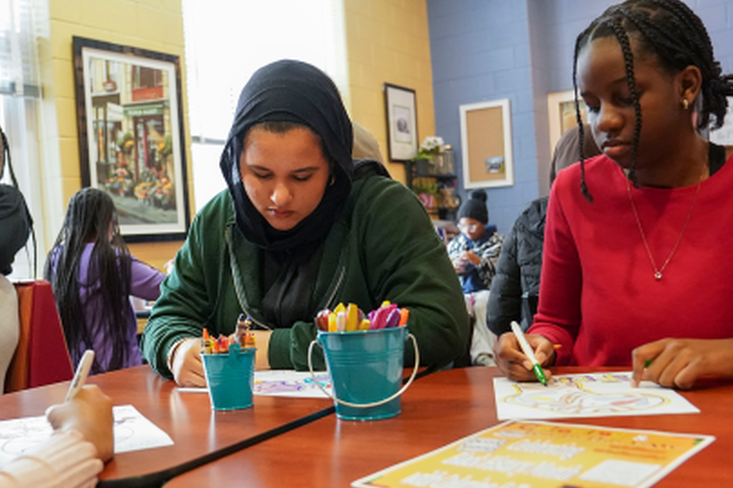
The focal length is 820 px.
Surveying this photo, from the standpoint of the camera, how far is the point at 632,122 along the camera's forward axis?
1349mm

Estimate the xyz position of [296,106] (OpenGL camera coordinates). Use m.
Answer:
(-0.13, 0.25, -1.49)

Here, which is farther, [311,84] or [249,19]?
[249,19]

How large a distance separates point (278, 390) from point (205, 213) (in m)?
0.59

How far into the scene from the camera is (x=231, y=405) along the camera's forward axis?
3.67ft

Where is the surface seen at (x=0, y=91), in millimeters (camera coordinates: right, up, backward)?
(-1793, 750, -3918)

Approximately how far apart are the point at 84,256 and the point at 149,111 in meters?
1.59

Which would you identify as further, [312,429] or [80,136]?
[80,136]

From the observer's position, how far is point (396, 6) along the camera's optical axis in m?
7.16

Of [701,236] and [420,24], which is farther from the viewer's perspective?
[420,24]

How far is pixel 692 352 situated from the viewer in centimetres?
109

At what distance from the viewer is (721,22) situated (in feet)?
21.9

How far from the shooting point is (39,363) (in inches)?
90.2

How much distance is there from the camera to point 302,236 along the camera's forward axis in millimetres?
1574

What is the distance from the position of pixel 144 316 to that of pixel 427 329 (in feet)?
7.44

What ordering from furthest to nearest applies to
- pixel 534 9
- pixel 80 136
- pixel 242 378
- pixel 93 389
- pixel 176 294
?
pixel 534 9
pixel 80 136
pixel 176 294
pixel 242 378
pixel 93 389

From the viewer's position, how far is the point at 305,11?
6278mm

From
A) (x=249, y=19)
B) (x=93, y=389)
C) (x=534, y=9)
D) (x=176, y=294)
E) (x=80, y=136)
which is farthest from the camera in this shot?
(x=534, y=9)

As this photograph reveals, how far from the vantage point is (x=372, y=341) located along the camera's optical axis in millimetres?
973

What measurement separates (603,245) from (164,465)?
3.03 ft

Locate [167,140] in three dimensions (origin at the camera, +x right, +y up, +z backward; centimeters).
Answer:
(-112, 58, -457)

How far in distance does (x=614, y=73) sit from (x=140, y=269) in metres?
2.45

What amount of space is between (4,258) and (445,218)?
521cm
